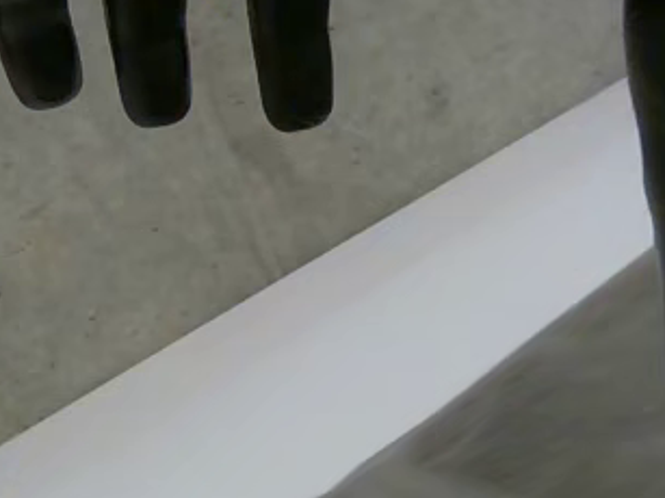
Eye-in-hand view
Point 122,115 appears at a camera distance of 668mm.
Point 284,341 appears at a camera distance of 586mm.
Point 211,345 appears at a camera distance of 640mm.
Point 488,18 appears at a camera distance of 823mm.
Point 510,55 appears at a camera distance of 835mm.
Point 369,254 appears at a camera distance of 691mm.
Looking through the camera, point 531,163 is about 740mm away.
